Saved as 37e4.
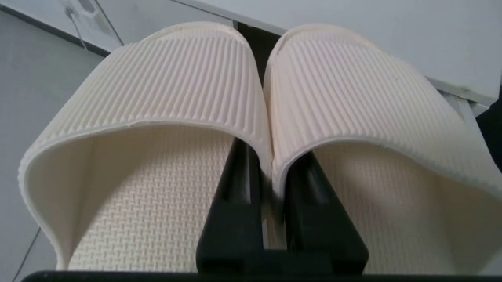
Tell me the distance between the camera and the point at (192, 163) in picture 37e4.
21.5 centimeters
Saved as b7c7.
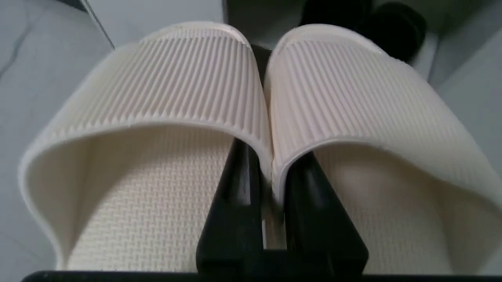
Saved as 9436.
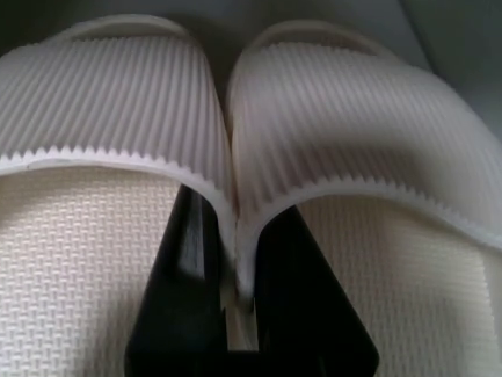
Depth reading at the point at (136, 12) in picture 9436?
25.0 centimeters
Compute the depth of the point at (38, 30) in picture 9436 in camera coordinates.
24.6 centimeters
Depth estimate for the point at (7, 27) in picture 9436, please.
24.0 centimeters
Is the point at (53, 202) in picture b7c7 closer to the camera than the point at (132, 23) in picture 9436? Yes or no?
Yes
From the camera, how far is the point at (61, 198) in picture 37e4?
18.3 centimeters
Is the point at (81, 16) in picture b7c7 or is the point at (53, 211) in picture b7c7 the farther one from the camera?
The point at (81, 16) in picture b7c7
